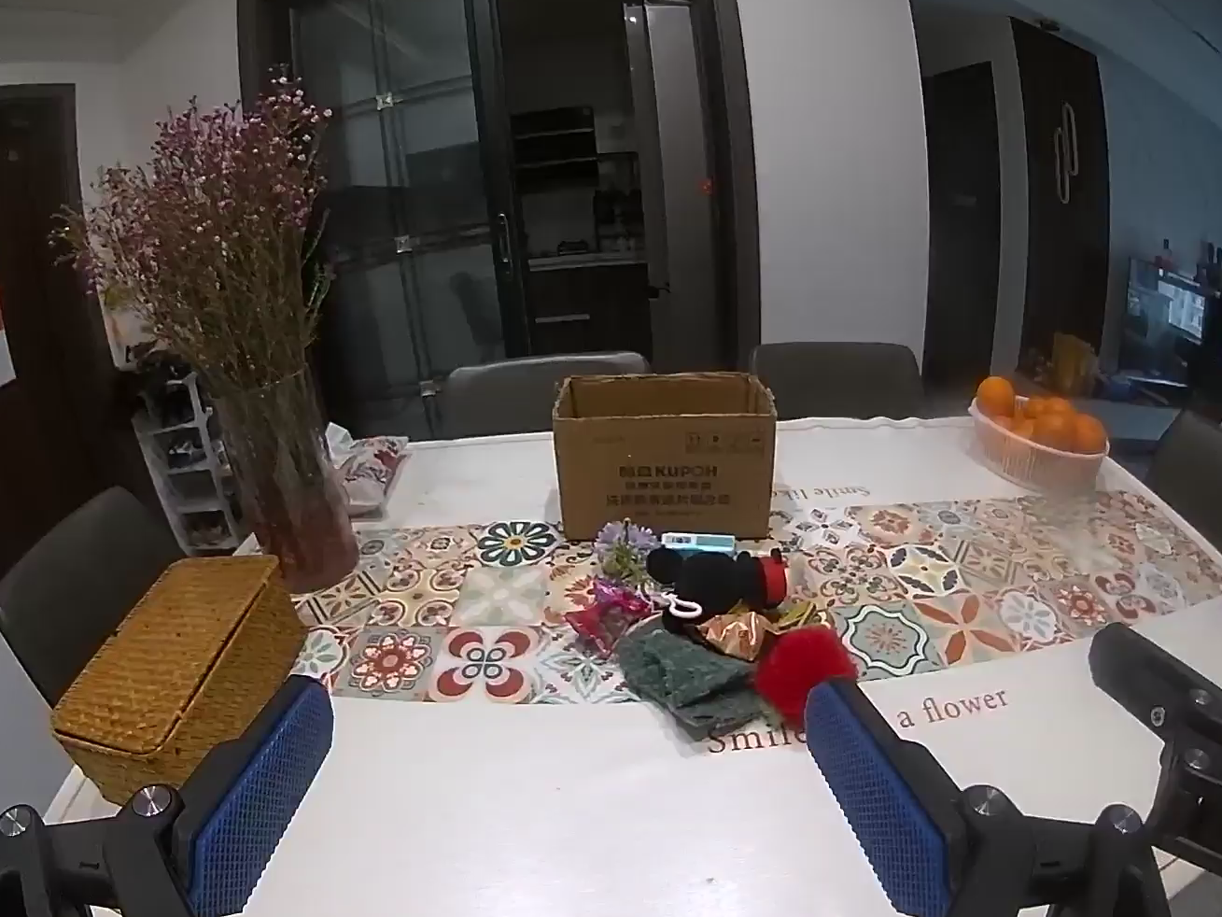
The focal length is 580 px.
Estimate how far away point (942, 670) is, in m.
0.416
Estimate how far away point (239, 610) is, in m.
0.441
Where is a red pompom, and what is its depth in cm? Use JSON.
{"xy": [800, 659], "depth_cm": 38.9}
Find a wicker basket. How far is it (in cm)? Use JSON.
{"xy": [209, 642], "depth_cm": 40.5}
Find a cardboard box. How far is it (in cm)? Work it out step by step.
Location: (666, 453)
Opposite edges: (556, 457), (773, 454)
Span in pixels = sqrt((773 - 556)^2 + (457 - 454)^2) = 217 px
Real span: about 22.8 cm
Depth = focal length * real span / span in pixels = 580 * 22.8 / 217 = 60.9 cm
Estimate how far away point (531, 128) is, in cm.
304.0
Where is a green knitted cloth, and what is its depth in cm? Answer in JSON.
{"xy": [707, 689], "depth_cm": 39.9}
